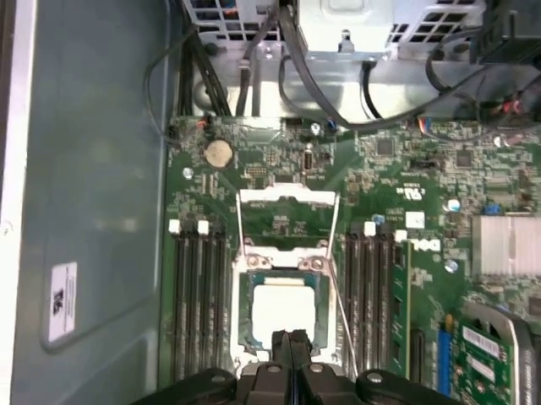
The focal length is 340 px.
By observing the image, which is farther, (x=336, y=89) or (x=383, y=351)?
(x=336, y=89)

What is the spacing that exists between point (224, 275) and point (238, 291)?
0.016 m

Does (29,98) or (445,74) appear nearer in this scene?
(29,98)

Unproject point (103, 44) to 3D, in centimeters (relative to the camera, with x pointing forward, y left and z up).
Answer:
(16.1, 8.0, 7.9)

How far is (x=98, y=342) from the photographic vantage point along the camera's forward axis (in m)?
0.168

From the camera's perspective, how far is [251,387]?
0.312 feet

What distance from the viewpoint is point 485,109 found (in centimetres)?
24.4

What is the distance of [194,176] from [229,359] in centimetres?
13.6

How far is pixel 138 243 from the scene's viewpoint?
0.693 feet

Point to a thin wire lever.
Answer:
(342, 312)

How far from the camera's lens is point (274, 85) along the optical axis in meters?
0.268

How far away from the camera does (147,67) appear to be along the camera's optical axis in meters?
0.217

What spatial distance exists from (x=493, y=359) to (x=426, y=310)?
0.193 ft

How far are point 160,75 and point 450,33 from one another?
0.700 ft

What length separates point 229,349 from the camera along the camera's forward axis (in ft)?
0.797

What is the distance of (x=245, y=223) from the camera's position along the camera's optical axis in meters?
0.248

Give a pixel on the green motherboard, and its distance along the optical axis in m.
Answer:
(398, 169), 0.247 m

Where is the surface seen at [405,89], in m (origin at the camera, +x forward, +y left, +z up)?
(0.263, -0.108, 0.092)

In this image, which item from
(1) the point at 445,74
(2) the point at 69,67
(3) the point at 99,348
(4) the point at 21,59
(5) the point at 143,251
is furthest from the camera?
(1) the point at 445,74
